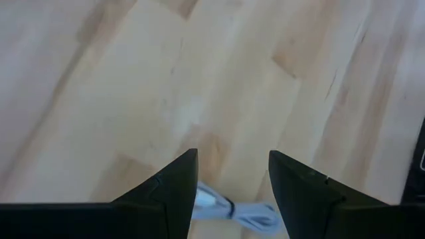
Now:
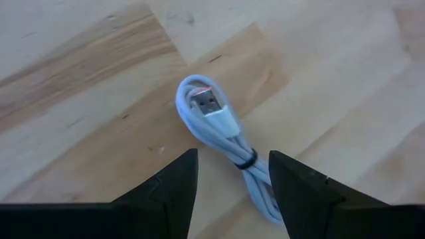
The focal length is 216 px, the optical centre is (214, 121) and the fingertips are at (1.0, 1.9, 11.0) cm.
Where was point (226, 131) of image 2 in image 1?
[207, 203]
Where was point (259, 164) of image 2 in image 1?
[240, 208]
